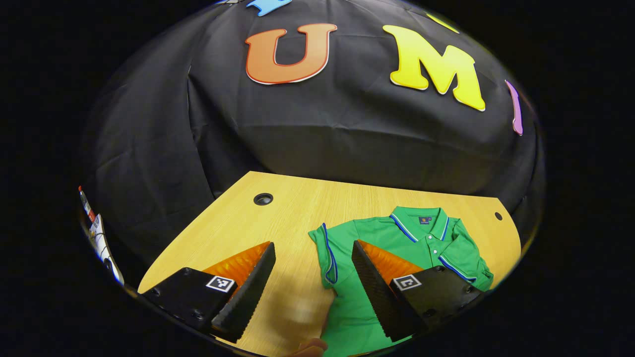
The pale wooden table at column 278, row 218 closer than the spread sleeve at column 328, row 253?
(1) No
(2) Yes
(1)
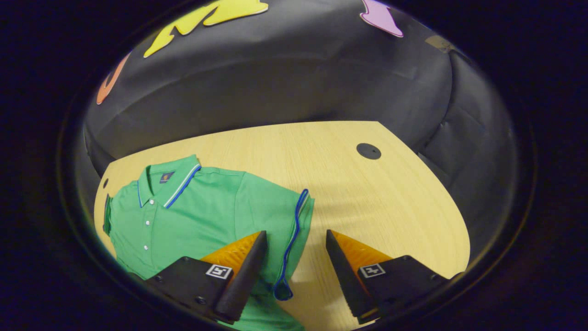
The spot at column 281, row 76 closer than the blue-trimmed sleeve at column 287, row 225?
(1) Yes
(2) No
(2)
